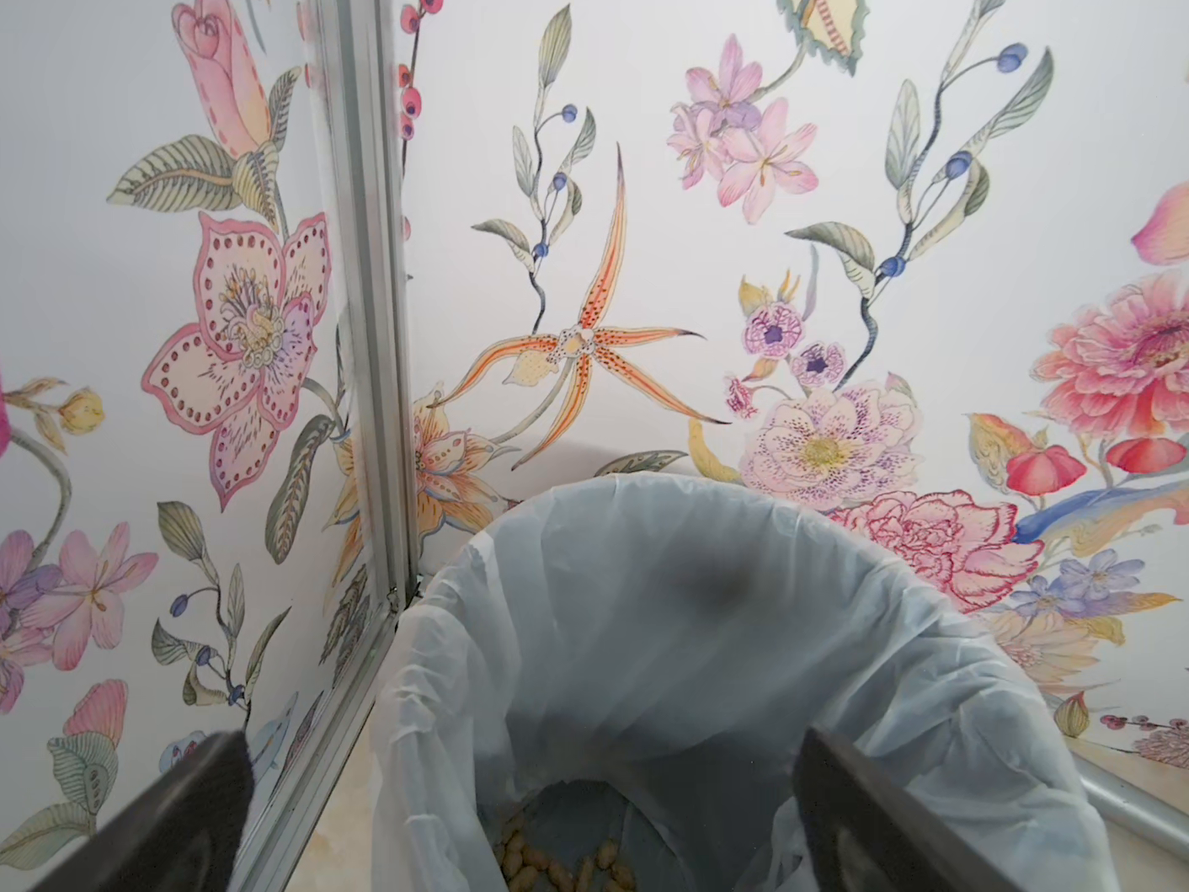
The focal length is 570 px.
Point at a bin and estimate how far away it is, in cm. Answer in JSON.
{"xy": [688, 616], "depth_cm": 31.8}
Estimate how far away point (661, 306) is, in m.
0.404
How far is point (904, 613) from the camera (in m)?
0.251
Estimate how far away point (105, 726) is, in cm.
29.0
